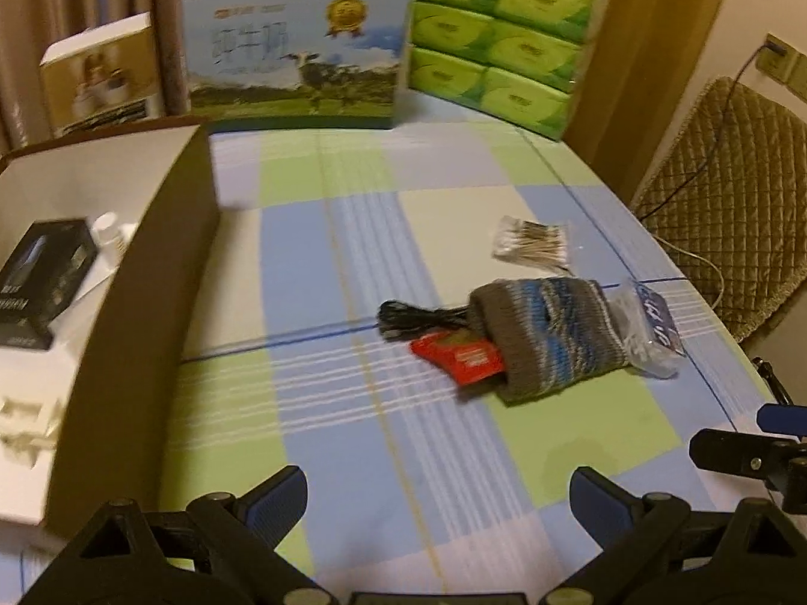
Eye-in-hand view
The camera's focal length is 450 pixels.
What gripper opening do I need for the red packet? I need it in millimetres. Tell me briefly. It measures about 34 millimetres.
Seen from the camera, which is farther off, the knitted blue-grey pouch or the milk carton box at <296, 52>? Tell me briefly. The milk carton box is farther.
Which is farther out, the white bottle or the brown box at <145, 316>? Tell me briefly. That would be the white bottle.
